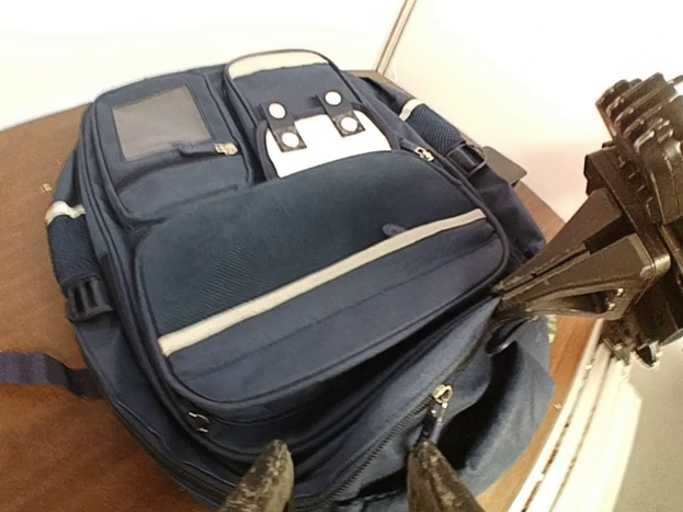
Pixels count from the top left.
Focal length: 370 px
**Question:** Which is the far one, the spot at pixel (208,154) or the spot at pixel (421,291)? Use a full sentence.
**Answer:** Depth comparison of the spot at pixel (208,154) and the spot at pixel (421,291): the farther is the spot at pixel (208,154).

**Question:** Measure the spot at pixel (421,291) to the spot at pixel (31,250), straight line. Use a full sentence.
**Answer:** The spot at pixel (31,250) lies at a distance from the spot at pixel (421,291) of about 344 mm.

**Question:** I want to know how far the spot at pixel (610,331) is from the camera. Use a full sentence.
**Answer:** From the lens, the spot at pixel (610,331) is about 449 mm away.

